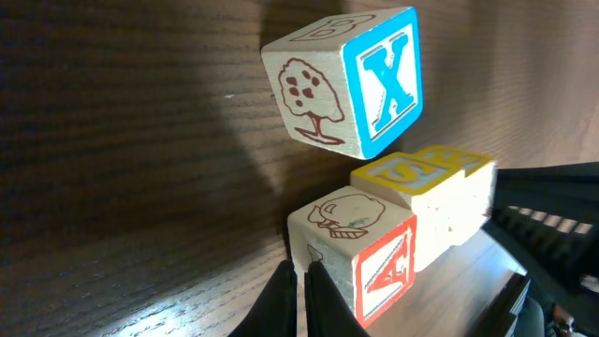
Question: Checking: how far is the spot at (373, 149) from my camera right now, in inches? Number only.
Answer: 3.1

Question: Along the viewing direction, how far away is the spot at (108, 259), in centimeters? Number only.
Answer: 7.1

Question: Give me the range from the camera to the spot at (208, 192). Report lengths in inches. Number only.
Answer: 3.3

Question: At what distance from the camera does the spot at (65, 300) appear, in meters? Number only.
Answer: 0.068

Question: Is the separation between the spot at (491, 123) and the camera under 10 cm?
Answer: nope

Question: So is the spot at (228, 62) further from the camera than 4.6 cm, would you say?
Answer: yep

